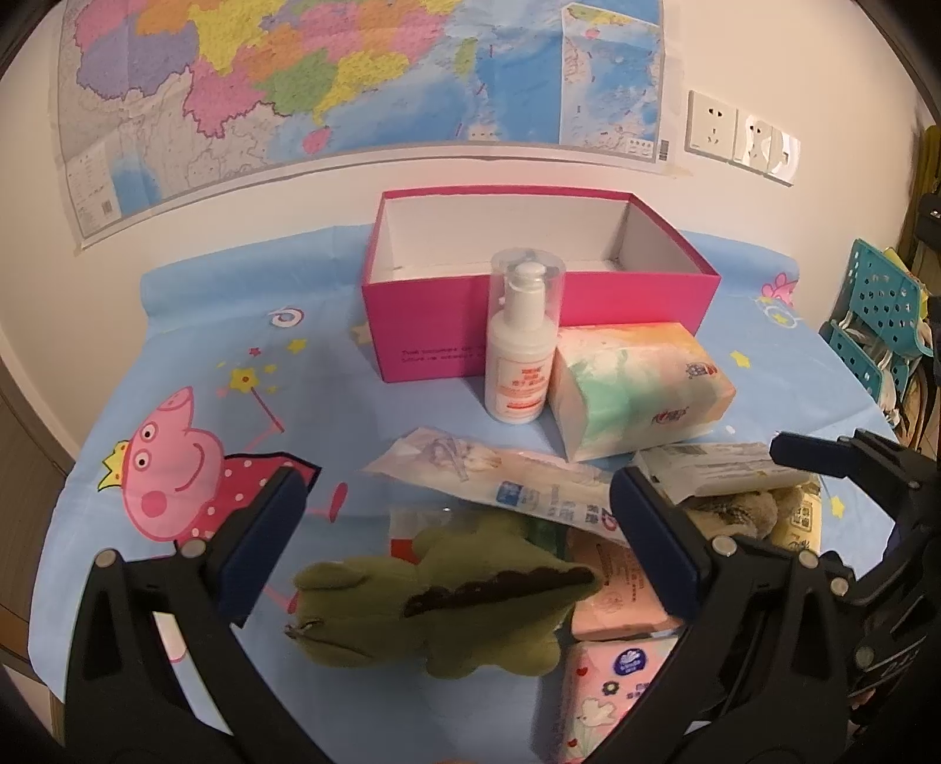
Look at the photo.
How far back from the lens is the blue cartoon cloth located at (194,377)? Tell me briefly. Estimated at 0.289 m.
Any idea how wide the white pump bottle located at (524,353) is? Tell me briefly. 0.044 m, roughly.
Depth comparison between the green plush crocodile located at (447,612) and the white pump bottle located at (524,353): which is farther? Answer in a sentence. It's the white pump bottle.
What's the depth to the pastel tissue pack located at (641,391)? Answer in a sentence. It's about 0.197 m away.
